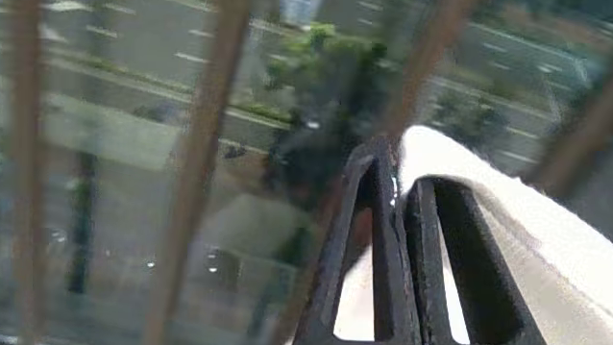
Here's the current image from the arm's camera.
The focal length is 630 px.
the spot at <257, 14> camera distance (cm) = 46.4
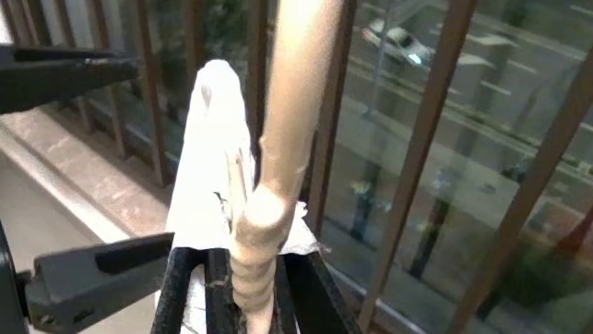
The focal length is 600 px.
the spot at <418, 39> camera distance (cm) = 69.7
